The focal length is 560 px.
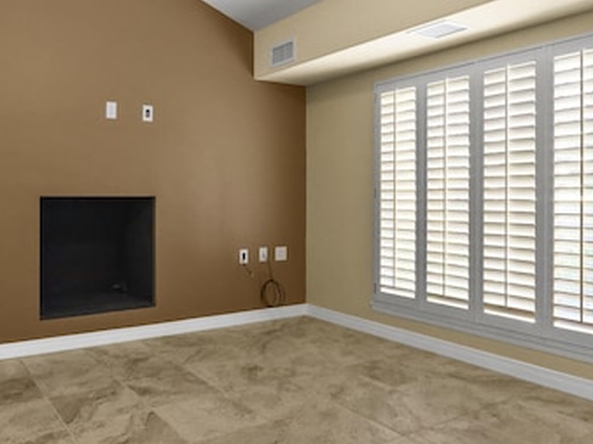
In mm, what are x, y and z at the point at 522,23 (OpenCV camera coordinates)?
(1311, -1176, 3361)

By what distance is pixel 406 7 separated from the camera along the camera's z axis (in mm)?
3403

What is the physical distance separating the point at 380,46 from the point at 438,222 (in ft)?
4.22

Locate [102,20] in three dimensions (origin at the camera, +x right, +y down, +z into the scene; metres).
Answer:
(-1.43, -1.49, 3.86)

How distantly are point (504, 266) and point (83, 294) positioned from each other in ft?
10.4

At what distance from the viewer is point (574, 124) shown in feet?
10.6

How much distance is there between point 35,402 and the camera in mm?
2870

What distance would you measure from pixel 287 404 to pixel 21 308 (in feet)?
6.40

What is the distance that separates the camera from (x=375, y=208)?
14.8 feet

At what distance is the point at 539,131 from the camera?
134 inches

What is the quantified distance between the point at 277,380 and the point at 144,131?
2068mm

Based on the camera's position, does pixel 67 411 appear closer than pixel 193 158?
Yes

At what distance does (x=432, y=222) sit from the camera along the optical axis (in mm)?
4069

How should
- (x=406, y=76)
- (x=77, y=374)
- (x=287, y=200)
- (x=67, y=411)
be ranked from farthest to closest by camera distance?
(x=287, y=200), (x=406, y=76), (x=77, y=374), (x=67, y=411)

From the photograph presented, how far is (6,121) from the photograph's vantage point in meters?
3.48

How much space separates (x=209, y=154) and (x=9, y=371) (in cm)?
217

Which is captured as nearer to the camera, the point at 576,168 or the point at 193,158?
the point at 576,168

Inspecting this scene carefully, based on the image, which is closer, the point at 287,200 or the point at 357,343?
the point at 357,343

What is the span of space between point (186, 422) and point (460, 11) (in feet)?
8.55

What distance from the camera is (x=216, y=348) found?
4022 millimetres

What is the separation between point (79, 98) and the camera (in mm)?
3792

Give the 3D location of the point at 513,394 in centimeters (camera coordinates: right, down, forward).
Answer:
(118, 94, 332)

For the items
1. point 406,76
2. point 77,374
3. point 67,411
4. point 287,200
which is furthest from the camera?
point 287,200
